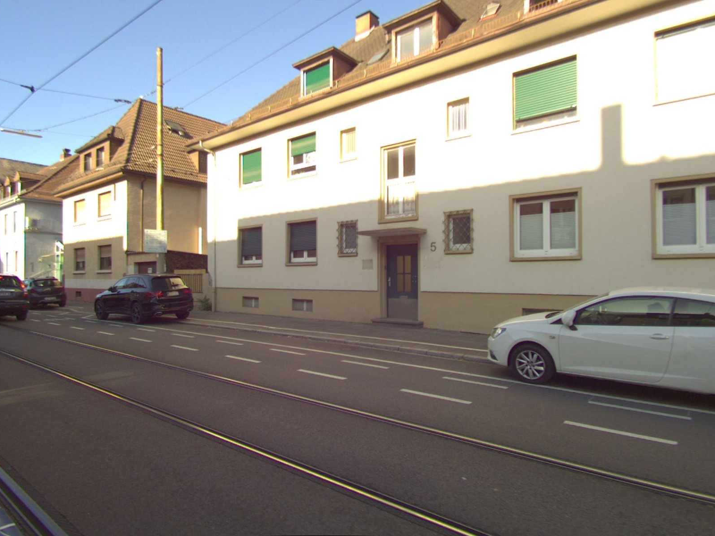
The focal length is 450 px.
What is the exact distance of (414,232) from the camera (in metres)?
11.6

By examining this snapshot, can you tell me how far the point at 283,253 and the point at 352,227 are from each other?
9.67ft

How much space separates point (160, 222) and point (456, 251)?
561 inches

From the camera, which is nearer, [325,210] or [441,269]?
[441,269]

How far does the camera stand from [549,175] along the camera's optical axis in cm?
1027

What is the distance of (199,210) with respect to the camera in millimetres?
26048

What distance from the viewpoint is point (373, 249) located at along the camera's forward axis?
13031 mm

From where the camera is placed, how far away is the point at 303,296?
582 inches

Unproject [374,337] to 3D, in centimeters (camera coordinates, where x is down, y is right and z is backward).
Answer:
(169, 40, -1123)

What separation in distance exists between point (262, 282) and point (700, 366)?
1282 centimetres

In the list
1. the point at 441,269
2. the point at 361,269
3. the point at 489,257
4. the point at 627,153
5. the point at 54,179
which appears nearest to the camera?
the point at 627,153

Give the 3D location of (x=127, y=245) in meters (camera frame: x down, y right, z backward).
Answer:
(-1.17, -12.13, -22.66)

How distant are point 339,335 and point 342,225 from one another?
374 centimetres

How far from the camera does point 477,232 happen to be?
1119cm

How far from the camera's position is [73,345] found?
972 cm

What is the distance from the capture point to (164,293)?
14137mm

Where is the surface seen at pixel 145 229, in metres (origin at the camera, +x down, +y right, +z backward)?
(-2.02, -11.54, -23.45)

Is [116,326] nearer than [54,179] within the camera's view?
Yes

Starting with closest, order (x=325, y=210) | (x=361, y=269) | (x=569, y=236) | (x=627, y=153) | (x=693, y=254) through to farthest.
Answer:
(x=693, y=254)
(x=627, y=153)
(x=569, y=236)
(x=361, y=269)
(x=325, y=210)

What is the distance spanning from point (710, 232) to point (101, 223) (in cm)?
2625

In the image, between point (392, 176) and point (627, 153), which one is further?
point (392, 176)

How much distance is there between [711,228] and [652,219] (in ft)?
2.97

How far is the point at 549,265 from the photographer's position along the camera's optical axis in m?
10.2
